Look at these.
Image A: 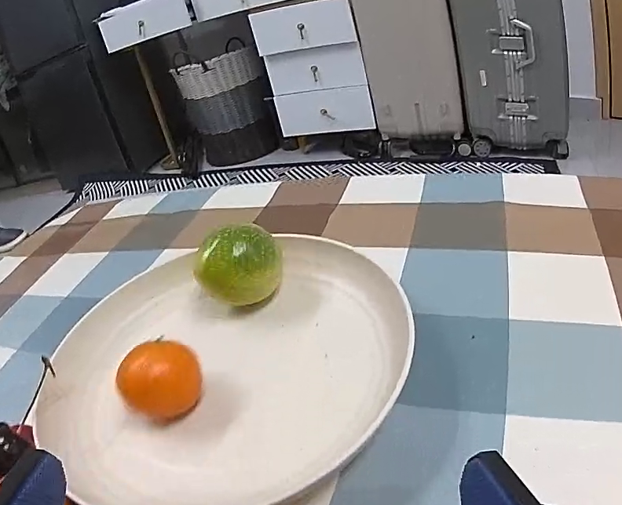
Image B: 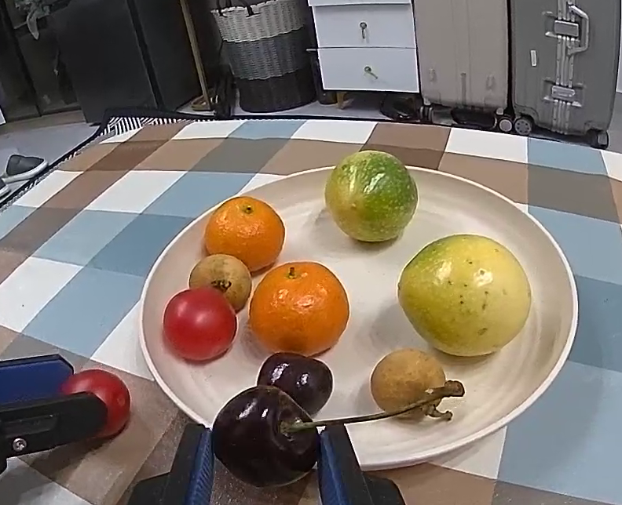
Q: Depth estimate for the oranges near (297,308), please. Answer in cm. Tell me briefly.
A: 21.4 centimeters.
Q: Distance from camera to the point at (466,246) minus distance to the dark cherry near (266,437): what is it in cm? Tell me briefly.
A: About 8.4 centimeters further away.
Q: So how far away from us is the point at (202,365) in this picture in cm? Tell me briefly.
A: Approximately 23.1 centimeters.
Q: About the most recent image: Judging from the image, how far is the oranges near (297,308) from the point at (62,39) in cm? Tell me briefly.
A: Estimated: 265.8 centimeters.
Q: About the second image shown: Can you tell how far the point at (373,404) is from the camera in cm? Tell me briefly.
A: Roughly 20.9 centimeters from the viewpoint.
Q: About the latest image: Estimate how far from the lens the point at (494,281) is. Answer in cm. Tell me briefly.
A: It's 19.3 centimeters away.
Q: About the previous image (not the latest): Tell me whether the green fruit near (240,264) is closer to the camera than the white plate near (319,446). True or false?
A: false
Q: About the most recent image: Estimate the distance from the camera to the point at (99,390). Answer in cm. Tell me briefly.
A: That's 18.2 centimeters.
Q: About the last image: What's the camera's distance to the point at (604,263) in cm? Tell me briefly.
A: It's 27.4 centimeters away.
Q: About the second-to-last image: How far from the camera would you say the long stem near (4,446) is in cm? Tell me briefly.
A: Its depth is about 18.9 centimeters.
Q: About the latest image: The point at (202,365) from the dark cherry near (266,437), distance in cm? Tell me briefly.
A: About 11.9 centimeters, straight-line.
